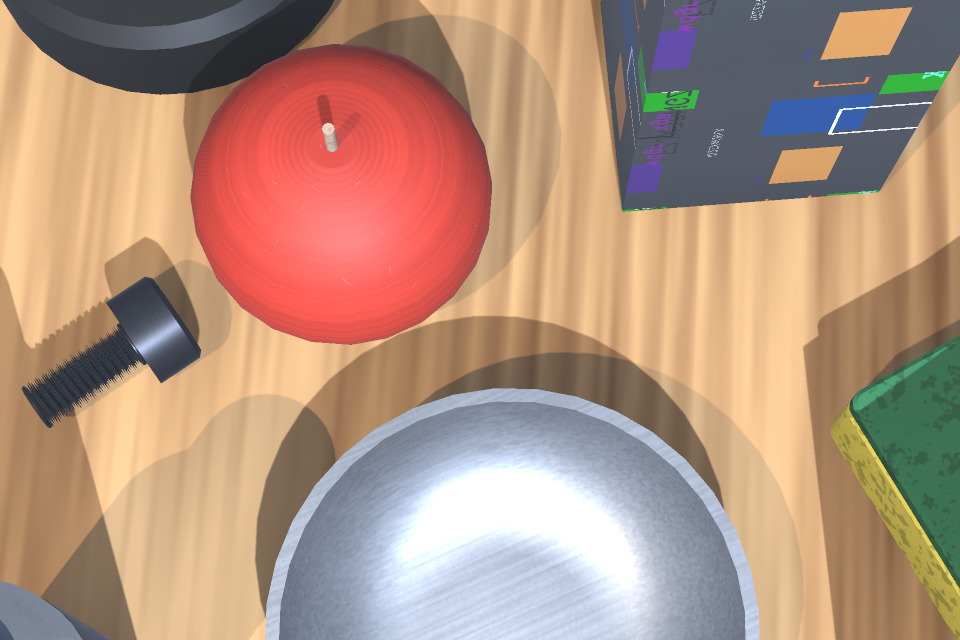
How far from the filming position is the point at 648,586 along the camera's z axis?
43.8 centimetres

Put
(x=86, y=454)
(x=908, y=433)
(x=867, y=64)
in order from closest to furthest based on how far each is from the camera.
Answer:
(x=867, y=64)
(x=908, y=433)
(x=86, y=454)

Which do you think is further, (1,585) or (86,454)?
(86,454)

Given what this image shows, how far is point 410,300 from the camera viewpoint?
16.54 inches

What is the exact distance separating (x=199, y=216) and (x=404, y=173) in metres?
0.048

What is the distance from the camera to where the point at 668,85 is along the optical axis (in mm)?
393

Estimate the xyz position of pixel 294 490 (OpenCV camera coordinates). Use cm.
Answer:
(-4.3, 4.0, 45.1)

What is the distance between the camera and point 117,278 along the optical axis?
46.5 cm

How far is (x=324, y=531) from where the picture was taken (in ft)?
1.404

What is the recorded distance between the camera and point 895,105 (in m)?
0.414

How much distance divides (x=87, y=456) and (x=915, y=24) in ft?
0.699

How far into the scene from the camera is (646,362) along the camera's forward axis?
0.459 m

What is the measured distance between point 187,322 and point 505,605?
102 mm

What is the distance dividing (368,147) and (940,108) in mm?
154

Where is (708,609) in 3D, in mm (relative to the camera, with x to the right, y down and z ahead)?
(51, 64, 428)

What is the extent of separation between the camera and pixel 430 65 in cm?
48.0

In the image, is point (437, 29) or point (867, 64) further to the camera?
point (437, 29)
